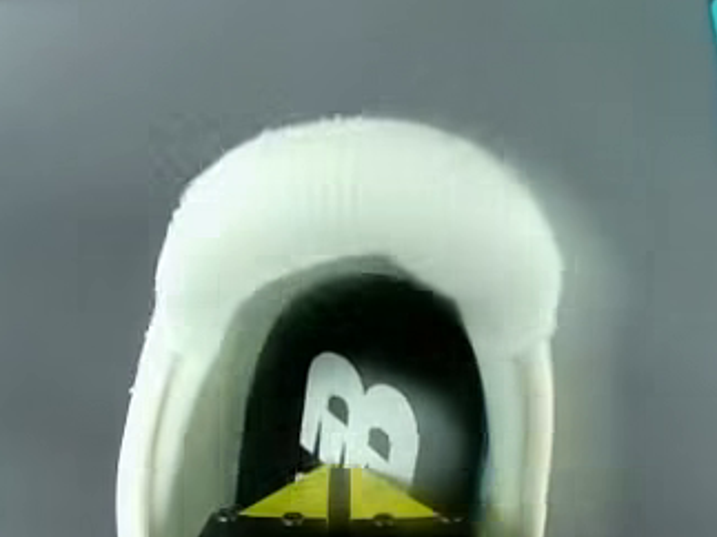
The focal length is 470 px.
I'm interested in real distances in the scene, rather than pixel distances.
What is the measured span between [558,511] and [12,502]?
21.6 cm

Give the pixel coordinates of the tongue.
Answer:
(367, 411)

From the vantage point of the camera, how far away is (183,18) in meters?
0.162

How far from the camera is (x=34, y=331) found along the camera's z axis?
0.140 metres

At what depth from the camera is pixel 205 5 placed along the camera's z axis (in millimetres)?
163

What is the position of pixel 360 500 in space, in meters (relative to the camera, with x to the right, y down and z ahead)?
(0.001, 0.048, 0.088)

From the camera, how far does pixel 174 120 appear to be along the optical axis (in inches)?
6.13

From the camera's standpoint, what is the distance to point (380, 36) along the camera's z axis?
16.9cm

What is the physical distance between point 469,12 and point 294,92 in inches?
3.34

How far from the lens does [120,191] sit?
0.493 feet

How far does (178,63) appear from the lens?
0.521ft

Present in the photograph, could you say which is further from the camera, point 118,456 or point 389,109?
point 389,109

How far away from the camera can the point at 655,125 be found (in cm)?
17.9

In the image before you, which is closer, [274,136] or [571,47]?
[274,136]

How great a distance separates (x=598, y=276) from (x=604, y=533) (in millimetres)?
108

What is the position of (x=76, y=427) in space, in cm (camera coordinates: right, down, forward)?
(-10.0, 5.5, 13.8)

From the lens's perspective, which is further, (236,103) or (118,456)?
(236,103)

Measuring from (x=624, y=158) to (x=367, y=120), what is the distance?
111 mm
